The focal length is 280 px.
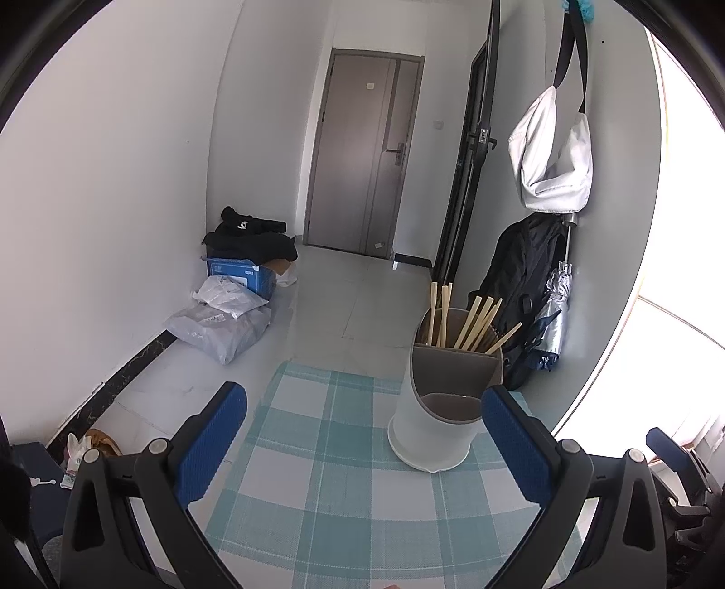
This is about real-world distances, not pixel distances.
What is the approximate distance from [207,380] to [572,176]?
1.197m

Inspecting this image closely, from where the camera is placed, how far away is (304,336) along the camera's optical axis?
1254 mm

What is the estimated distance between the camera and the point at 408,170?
2.163 metres

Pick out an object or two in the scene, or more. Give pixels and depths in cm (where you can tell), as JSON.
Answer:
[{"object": "teal checked tablecloth", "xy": [335, 490], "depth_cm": 26.3}, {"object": "blue box", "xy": [240, 272], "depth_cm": 122.7}, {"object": "white bag", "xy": [553, 171]}, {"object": "white utensil holder", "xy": [435, 422], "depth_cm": 25.3}, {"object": "closed door", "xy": [363, 154], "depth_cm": 216.0}, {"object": "dark backpack", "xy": [521, 281], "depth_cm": 48.7}]

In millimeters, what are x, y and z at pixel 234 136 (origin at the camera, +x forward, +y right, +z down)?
(1136, -660, -902)

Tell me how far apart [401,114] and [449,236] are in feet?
3.781

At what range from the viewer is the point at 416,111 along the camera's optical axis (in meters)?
1.908

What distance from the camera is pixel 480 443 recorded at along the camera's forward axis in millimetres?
344

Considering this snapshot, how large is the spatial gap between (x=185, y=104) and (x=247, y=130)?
1.864 ft

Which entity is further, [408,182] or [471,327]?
[408,182]

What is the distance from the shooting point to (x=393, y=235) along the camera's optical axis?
2.448 m

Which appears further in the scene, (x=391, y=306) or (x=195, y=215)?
(x=391, y=306)

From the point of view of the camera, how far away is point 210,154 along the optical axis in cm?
101.2

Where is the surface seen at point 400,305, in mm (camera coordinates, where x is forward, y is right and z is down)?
(1707, 236, -28)

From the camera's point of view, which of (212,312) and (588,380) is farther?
(212,312)

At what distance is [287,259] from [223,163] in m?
0.644

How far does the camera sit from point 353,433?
0.343 metres

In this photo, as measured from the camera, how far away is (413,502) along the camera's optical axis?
25.8cm
